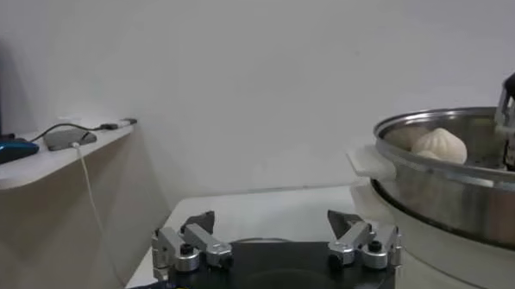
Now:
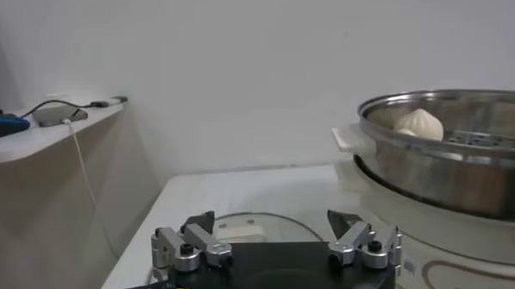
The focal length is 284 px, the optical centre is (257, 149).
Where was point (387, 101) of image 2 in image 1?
[405, 120]
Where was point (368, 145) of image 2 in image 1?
[387, 168]
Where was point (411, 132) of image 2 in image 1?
[431, 154]
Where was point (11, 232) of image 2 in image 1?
[19, 256]
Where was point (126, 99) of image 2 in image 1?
[135, 121]
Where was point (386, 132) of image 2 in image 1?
[404, 154]
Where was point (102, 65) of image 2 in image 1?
[113, 88]
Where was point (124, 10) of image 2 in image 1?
[135, 34]
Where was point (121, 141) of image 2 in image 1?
[130, 163]
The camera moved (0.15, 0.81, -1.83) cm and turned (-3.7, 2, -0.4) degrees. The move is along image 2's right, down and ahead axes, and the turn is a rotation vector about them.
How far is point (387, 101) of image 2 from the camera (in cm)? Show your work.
In image 1: (405, 120)
Lens distortion: small
Without the rotation = (405, 120) rotated by (3.7, -2, 0.4) degrees = (394, 103)
Disparity in x = 394 − 387 = 7 px, too small to triangulate
Depth by eye ≈ 48.1 cm
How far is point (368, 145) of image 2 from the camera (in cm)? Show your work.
In image 1: (387, 168)
Lens distortion: small
Without the rotation = (387, 168) rotated by (3.7, -2, 0.4) degrees = (375, 150)
Disparity in x = 375 − 368 = 7 px, too small to triangulate
Depth by eye ≈ 35.5 cm
